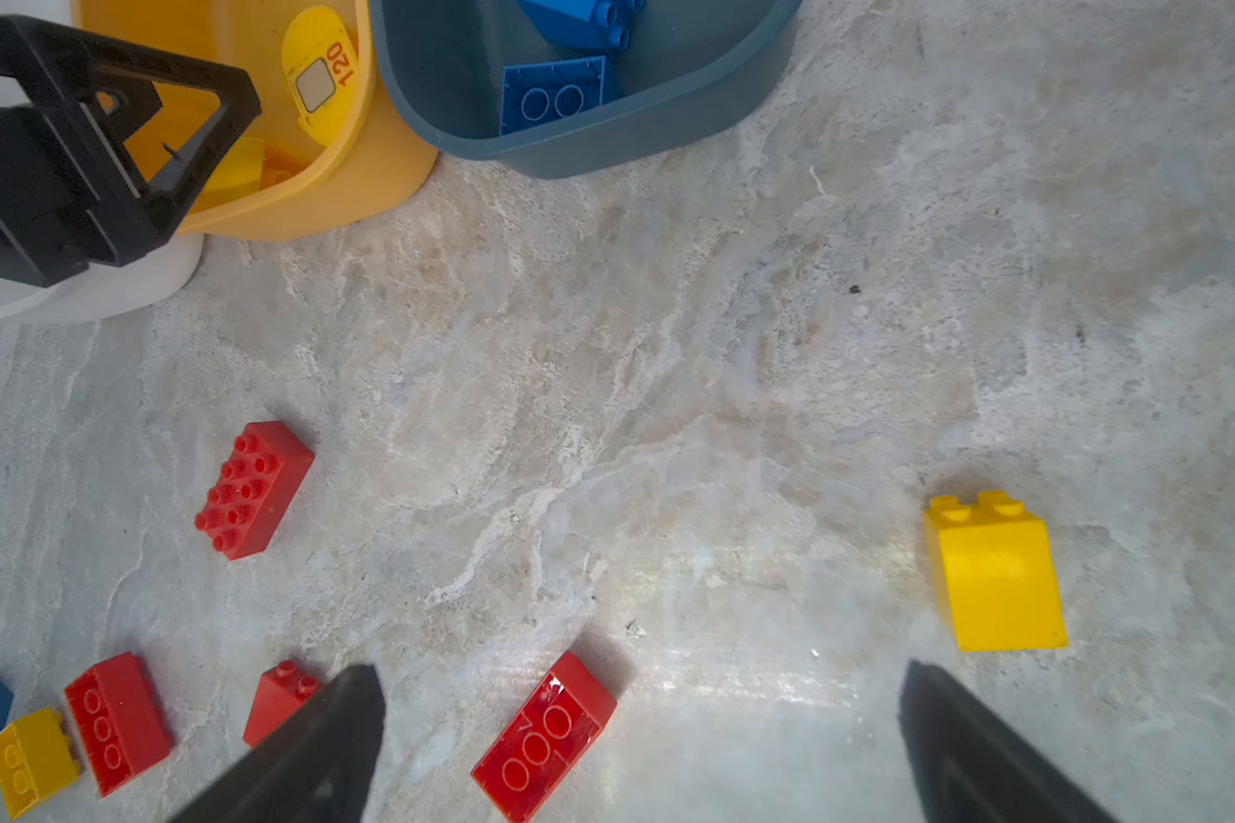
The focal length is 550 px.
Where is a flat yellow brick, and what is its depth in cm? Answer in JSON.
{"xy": [33, 759], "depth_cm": 33.6}
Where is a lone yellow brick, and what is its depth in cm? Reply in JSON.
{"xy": [996, 579], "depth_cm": 17.9}
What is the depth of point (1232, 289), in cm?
18.6
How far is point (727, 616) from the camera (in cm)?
23.6
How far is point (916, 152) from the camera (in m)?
0.21
